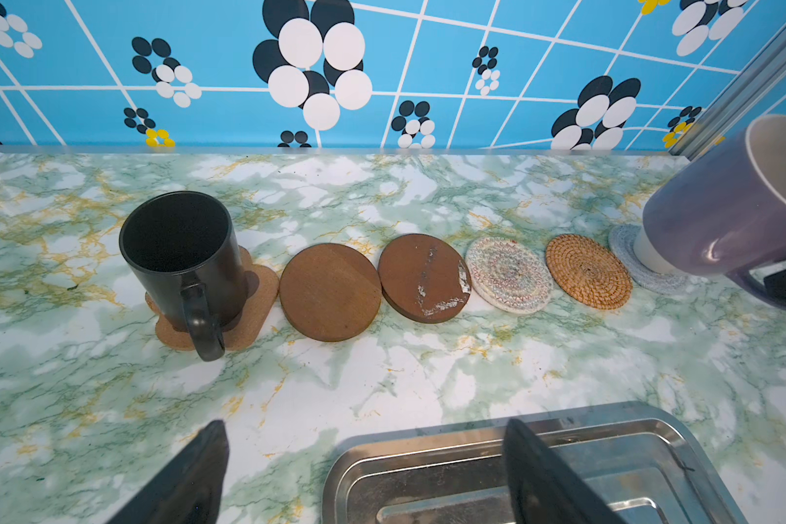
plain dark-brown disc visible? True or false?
true

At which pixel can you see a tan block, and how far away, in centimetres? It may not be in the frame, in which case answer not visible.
not visible

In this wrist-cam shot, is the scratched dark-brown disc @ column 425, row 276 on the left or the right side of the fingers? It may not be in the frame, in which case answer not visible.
right

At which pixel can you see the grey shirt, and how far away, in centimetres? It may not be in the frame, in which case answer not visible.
not visible

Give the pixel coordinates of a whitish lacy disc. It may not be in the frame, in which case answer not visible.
column 508, row 275

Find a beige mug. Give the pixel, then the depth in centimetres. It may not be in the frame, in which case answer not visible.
not visible

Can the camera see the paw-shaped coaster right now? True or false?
true

